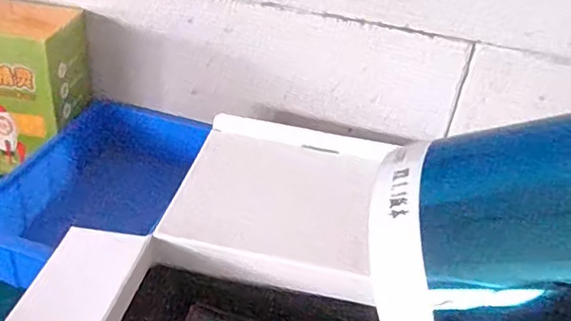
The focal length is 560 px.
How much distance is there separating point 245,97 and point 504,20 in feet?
1.017

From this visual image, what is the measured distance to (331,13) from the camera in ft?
2.055

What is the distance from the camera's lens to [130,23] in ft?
2.306

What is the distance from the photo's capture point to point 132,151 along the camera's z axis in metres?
0.758

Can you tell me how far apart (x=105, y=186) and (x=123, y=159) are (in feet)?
0.150

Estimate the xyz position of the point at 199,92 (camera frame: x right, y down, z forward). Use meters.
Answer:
(-0.113, -0.090, 0.727)

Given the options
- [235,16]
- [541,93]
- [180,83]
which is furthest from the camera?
[180,83]

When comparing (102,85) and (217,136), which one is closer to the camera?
(217,136)

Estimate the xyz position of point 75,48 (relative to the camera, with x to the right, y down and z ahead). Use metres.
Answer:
(-0.270, -0.145, 0.696)

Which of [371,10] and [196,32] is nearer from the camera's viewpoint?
[371,10]

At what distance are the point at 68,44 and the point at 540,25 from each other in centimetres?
53.2

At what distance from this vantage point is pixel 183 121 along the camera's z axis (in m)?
0.804

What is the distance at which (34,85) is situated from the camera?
0.656 meters

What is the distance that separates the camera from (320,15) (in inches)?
24.82

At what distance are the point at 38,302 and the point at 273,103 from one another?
1.222ft

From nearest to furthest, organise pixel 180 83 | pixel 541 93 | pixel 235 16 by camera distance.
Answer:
pixel 541 93 < pixel 235 16 < pixel 180 83

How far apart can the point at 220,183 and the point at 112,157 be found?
0.739 feet

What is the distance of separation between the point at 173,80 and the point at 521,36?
0.416 meters

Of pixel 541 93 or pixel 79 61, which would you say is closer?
pixel 541 93

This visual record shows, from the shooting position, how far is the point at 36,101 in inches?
26.36

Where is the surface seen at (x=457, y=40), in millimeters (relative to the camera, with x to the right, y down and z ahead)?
(181, -128, 603)

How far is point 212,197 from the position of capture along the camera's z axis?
0.569 metres

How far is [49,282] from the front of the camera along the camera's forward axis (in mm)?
460
